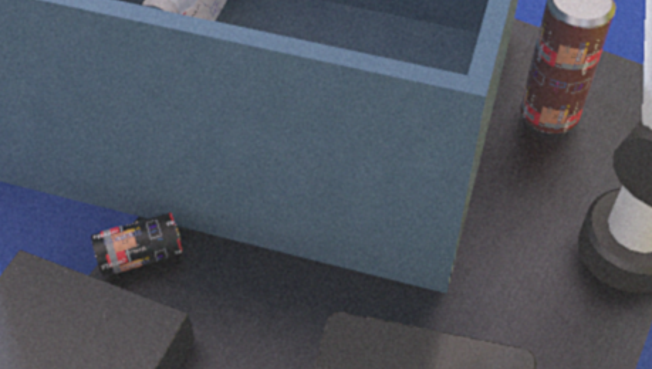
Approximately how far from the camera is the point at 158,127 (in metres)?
0.610

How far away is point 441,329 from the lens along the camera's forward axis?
650 millimetres

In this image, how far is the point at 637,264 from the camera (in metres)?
0.641

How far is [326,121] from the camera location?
0.552m

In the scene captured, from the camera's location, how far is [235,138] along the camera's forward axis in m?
0.594

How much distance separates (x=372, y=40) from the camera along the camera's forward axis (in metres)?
0.830

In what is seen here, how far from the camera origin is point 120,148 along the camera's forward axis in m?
0.645

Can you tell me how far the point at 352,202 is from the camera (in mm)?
612

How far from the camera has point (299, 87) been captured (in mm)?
534
